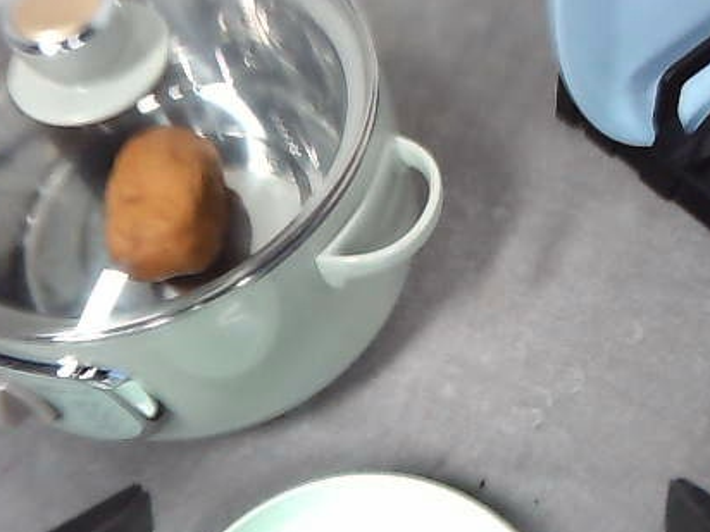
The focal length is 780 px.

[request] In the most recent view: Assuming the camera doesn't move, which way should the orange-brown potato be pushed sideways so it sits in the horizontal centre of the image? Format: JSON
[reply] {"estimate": "right"}
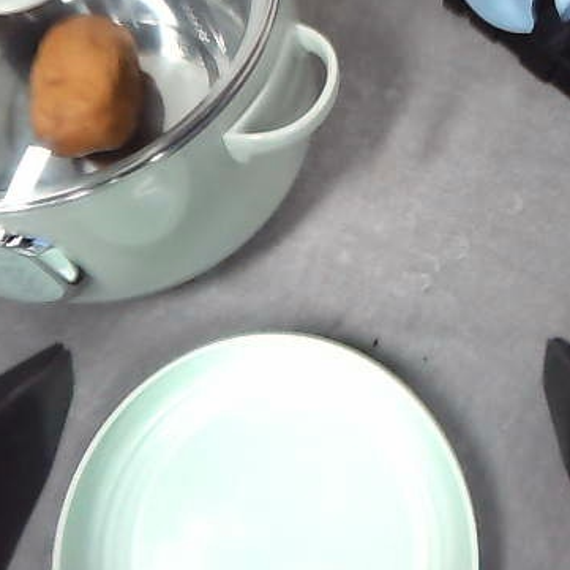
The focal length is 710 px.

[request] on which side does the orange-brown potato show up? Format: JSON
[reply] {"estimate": "left"}
